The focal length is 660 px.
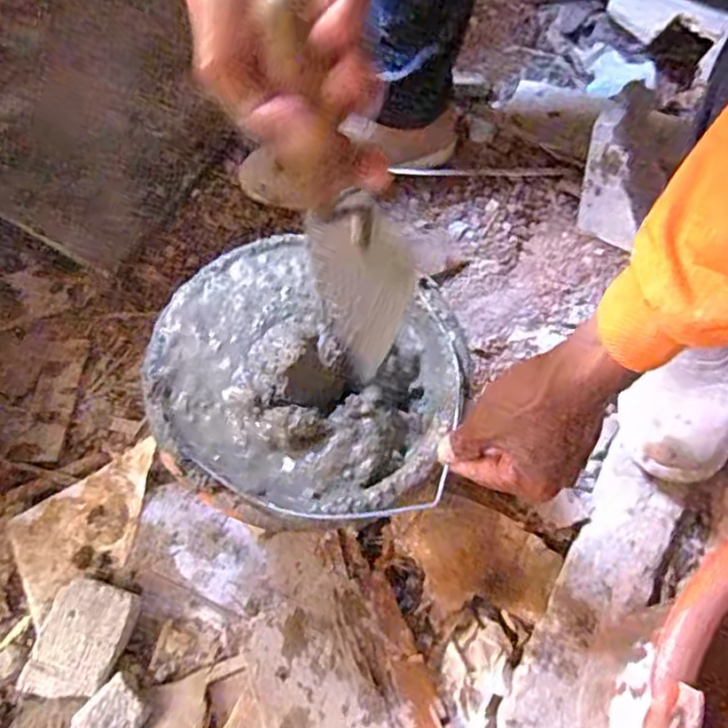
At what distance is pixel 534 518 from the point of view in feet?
1.972

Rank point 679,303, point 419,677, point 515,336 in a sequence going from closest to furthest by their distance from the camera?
point 679,303, point 419,677, point 515,336

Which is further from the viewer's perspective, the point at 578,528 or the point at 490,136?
the point at 490,136

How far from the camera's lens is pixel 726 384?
0.615 metres

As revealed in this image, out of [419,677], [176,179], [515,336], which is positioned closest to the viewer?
[419,677]

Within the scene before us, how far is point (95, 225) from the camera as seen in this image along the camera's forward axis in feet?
2.503

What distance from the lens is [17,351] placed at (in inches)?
28.22

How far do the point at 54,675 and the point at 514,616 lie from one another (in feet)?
1.334

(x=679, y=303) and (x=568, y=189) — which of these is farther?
(x=568, y=189)

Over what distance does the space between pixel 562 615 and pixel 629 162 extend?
0.431 meters

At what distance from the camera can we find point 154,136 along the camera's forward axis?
2.632ft

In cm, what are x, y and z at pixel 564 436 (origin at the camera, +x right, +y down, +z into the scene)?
(11.7, 4.3, 39.2)

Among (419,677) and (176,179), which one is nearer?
(419,677)

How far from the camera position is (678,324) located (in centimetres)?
31.2

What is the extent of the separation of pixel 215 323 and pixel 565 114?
20.12 inches

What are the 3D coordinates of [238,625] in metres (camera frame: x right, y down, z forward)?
(-0.116, 0.241, 0.588)

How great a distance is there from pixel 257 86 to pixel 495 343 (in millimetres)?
456

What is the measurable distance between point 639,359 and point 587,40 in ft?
2.266

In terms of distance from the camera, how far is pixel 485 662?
558mm

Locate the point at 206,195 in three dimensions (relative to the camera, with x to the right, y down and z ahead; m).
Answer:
(-0.190, -0.202, 0.788)

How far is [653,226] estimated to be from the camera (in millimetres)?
323

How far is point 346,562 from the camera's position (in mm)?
596

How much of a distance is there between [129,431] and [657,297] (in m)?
0.531
